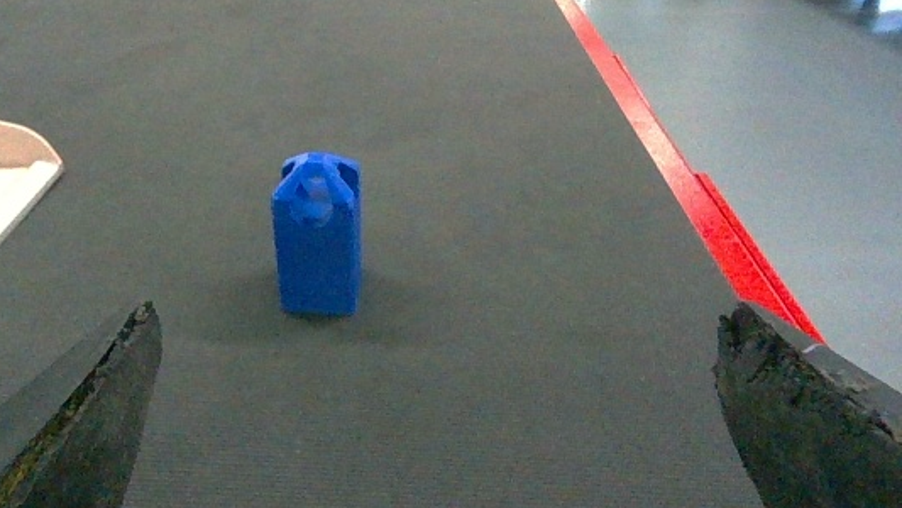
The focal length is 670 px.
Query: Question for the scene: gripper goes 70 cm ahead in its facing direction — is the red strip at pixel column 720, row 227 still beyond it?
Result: no
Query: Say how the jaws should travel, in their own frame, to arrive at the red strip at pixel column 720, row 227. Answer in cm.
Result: right 23.9 cm / down 20.6 cm / forward 32.0 cm
